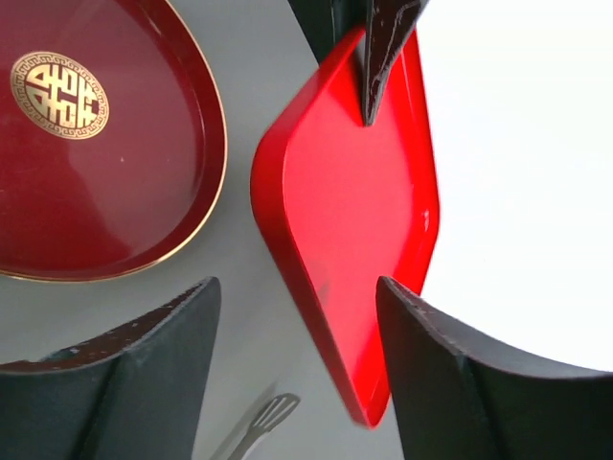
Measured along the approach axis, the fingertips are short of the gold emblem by 20 centimetres.
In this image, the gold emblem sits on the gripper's left.
